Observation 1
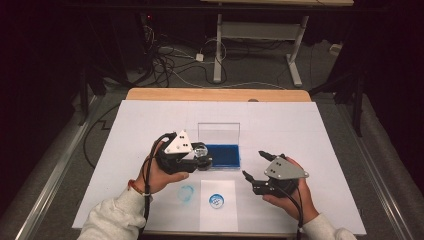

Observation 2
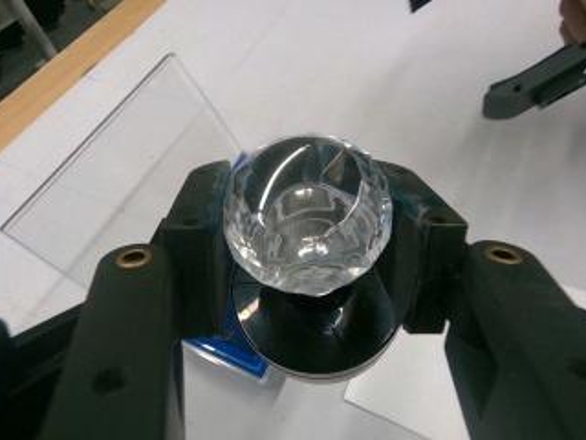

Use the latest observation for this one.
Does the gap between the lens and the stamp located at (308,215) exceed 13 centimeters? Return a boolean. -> false
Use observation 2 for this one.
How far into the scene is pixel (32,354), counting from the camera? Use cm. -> Maybe 6.7 centimeters.
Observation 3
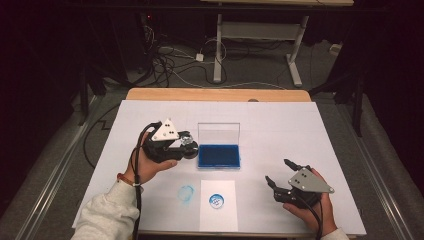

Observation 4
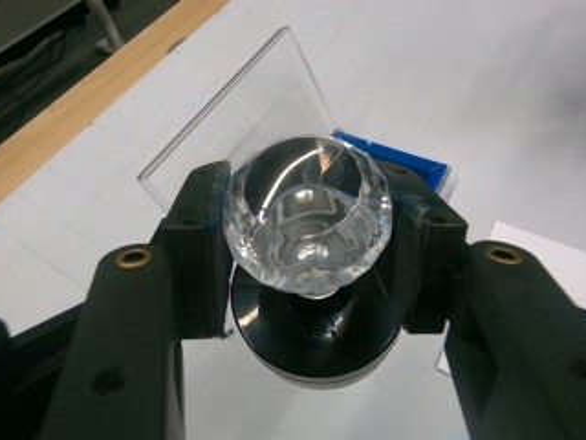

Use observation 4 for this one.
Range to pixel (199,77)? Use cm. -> 38.1 centimeters.
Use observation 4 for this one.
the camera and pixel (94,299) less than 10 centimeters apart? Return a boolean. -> true
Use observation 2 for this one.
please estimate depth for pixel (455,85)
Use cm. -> Roughly 32.7 centimeters from the viewpoint.
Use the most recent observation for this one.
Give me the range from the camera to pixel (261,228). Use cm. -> Approximately 9.6 centimeters.
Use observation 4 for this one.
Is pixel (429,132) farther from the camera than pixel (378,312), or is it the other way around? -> Pixel (429,132), it's more distant.
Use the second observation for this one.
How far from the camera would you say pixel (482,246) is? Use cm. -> It's roughly 8.2 centimeters from the lens.
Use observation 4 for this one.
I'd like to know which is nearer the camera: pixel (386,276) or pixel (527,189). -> Should be pixel (386,276).
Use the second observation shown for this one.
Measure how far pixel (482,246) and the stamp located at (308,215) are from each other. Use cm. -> Best guess: 4.0 centimeters.
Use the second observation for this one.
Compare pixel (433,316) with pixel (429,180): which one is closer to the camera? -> Pixel (433,316) is nearer the lens.
